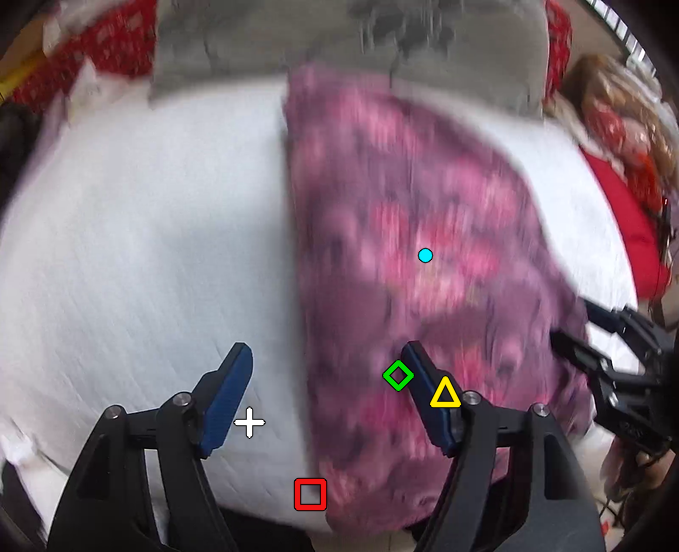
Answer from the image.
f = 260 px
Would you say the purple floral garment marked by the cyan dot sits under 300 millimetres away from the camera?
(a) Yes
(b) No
a
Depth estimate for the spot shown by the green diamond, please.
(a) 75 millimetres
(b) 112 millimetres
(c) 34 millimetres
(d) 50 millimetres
b
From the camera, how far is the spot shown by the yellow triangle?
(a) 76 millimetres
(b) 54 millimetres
a
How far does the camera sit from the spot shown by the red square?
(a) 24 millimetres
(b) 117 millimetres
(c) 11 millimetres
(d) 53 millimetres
b
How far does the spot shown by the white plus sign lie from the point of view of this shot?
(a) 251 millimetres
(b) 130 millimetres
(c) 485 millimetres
b
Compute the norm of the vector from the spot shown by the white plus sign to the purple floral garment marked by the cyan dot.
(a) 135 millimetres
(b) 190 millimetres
a
